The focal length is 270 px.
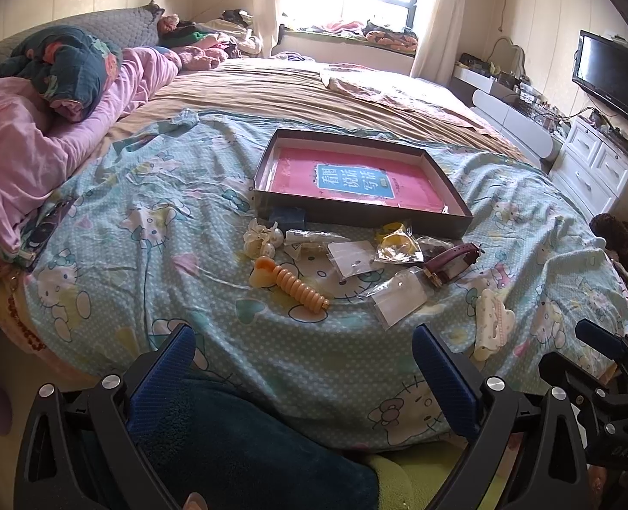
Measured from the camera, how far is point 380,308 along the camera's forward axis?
237mm

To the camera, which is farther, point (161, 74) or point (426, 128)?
point (161, 74)

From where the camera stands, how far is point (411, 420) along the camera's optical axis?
0.713 ft

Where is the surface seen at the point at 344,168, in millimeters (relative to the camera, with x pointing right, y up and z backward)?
(53, 148, -438)

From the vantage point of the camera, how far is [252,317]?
0.775 feet

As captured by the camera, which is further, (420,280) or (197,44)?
(197,44)

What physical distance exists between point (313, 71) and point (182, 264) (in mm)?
1337

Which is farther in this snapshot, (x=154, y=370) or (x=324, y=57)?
(x=324, y=57)

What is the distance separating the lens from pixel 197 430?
0.14 meters

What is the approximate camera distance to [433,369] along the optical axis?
0.296 feet

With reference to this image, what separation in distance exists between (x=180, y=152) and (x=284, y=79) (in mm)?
781

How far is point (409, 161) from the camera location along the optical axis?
0.50m

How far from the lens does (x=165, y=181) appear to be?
376 millimetres

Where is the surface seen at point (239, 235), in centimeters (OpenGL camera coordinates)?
(-8.8, 2.4, -30.6)

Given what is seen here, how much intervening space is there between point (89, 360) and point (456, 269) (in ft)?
1.51

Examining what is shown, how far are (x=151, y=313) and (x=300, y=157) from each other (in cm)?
35.5

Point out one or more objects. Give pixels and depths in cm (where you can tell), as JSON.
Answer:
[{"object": "purple-strapped watch", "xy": [453, 260]}, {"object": "pearl hair clip", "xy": [261, 238], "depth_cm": 27.4}, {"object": "shallow dark tray", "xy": [445, 184], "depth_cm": 40.7}, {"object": "pink booklet", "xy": [297, 174], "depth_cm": 41.0}, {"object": "orange spiral hair tie", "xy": [297, 284]}, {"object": "cartoon-cat bedsheet", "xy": [138, 204], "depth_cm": 31.4}]

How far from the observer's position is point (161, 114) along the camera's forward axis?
2.036ft
